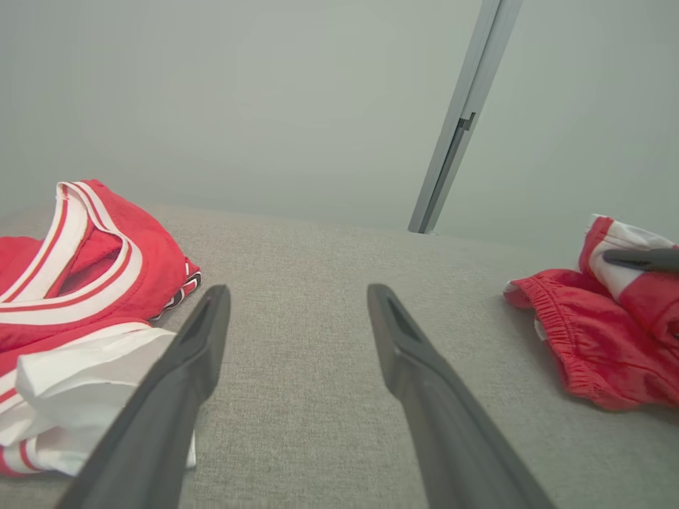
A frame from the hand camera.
lens-to-shorts at pixel column 617, row 347 distance - 25.6 cm
the spot at column 32, row 183 z distance from camera - 64.2 cm
nearest to cam (the spot at column 312, row 462|the spot at column 634, row 77) - the spot at column 312, row 462
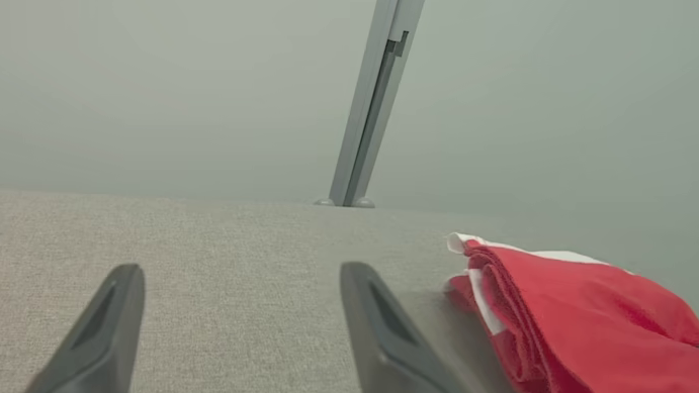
lens-to-spot at column 646, row 178 distance - 101.5 cm
the spot at column 188, row 218 z distance from camera - 39.6 cm
nearest to cam (the spot at column 282, row 246|the spot at column 285, row 144) - the spot at column 282, row 246
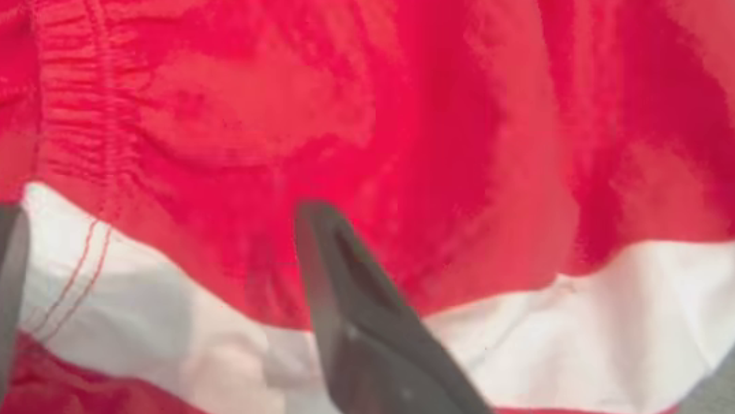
lens-to-spot at column 679, row 297 distance - 18.4 cm
the spot at column 727, row 269 z distance from camera - 18.8 cm
nearest to cam (the spot at column 379, row 342|the spot at column 578, row 260) - the spot at column 379, row 342
